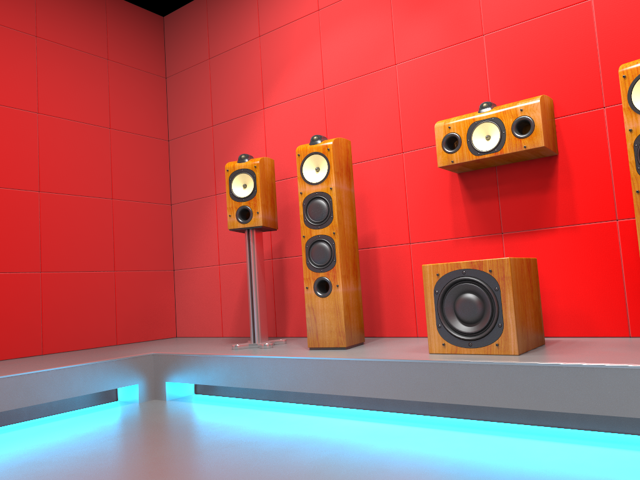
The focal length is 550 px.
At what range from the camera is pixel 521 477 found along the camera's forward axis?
149 cm

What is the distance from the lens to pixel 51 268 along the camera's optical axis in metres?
3.44

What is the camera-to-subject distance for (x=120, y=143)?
3932 millimetres

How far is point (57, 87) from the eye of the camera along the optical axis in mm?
3601

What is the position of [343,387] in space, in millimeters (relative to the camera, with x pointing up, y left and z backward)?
(-605, -96, -2267)

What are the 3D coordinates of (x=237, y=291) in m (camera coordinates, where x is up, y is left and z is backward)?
(-0.35, 0.56, -3.77)

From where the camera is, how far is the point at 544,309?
8.39 ft

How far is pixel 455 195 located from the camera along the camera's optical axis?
2840 millimetres

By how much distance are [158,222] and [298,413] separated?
2.19m

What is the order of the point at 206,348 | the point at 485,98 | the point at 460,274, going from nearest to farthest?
the point at 460,274
the point at 485,98
the point at 206,348

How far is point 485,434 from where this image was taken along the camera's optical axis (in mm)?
1927

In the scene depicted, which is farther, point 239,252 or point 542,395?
point 239,252

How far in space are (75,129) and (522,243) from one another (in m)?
2.88

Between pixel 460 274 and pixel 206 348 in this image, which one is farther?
pixel 206 348

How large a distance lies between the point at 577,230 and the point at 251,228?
160 centimetres

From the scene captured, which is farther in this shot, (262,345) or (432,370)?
(262,345)

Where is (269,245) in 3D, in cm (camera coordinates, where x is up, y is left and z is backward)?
(-3, 33, -360)

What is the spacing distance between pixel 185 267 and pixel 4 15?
6.43 ft

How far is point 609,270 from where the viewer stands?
2400 millimetres

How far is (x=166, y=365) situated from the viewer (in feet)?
9.70

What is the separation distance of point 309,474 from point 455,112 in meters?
1.96

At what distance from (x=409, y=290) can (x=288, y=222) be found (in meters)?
0.95

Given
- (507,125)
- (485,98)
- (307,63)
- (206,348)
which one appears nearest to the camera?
(507,125)
